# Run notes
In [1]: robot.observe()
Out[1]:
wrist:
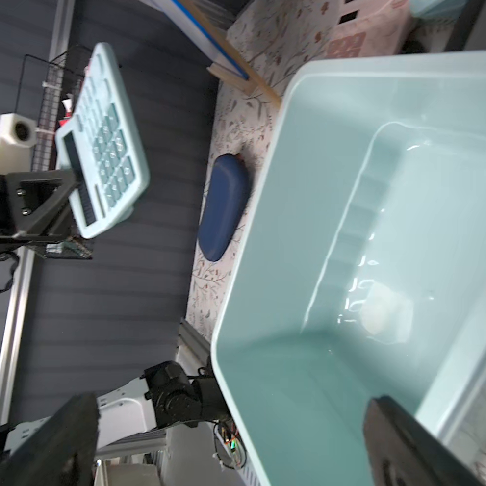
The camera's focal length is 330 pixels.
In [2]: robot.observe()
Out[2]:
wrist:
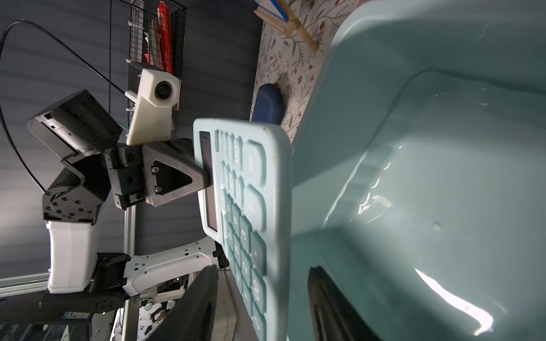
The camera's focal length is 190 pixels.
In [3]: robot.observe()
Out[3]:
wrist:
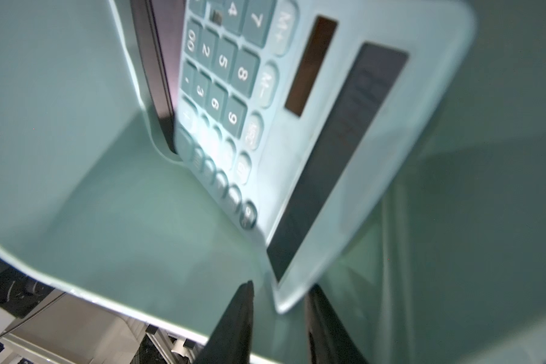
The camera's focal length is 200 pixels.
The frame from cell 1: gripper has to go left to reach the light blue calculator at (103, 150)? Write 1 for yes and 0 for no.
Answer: 1
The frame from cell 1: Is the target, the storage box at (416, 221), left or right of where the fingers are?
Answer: right
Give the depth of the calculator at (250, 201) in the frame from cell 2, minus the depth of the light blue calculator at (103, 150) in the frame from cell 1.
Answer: -0.196 m
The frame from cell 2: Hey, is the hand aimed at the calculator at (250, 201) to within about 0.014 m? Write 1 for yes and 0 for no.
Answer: 0
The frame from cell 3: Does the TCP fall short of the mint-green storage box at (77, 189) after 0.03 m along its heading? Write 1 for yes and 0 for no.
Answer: 1
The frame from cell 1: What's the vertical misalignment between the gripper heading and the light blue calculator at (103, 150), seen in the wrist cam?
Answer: 0.013 m up
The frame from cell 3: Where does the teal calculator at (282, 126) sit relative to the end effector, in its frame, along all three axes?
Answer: 0.000 m to the left, 0.068 m up, 0.024 m forward
